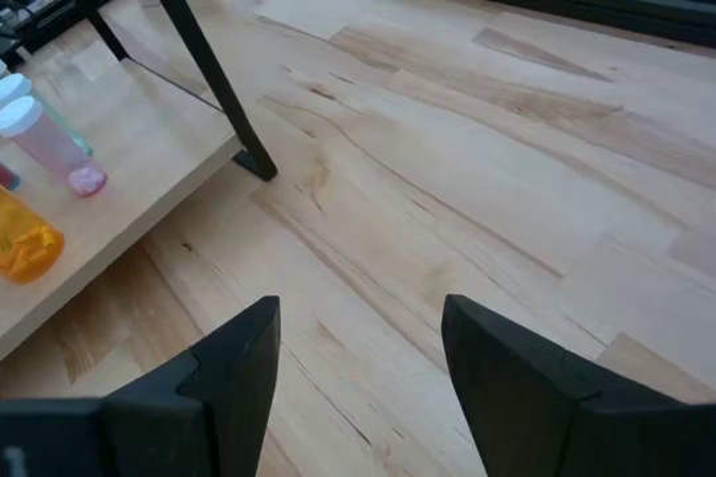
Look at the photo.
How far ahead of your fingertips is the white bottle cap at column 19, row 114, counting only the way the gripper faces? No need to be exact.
Still 15 cm.

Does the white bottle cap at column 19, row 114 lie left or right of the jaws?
Easy: left.

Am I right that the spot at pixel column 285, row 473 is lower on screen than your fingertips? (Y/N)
Y.

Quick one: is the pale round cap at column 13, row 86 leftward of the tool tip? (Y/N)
Y

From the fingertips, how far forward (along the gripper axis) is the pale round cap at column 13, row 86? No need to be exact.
18 cm from the fingertips.

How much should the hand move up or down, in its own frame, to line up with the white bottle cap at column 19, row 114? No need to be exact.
It's 4 cm up.

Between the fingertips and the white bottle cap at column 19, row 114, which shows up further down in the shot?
The fingertips are further down in the shot.

